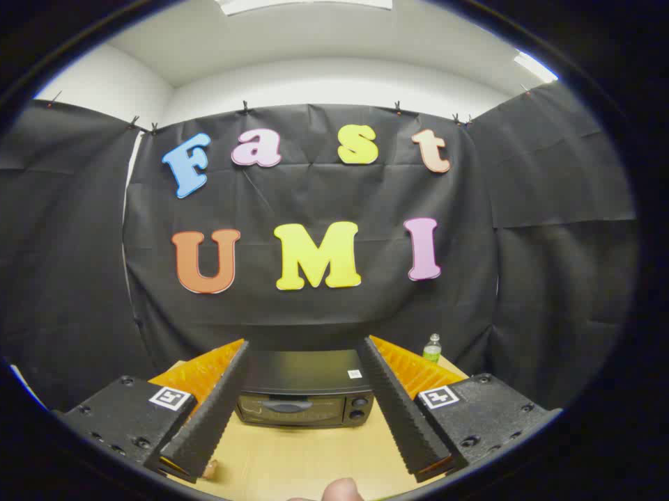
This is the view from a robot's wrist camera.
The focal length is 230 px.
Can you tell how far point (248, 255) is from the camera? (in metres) 0.864 metres
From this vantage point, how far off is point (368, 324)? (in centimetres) 87.9 centimetres
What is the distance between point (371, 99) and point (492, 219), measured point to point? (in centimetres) 106.3 centimetres
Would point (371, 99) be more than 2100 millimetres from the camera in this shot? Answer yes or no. no
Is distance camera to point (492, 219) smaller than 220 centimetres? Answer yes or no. yes
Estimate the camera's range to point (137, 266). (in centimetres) 75.0 centimetres
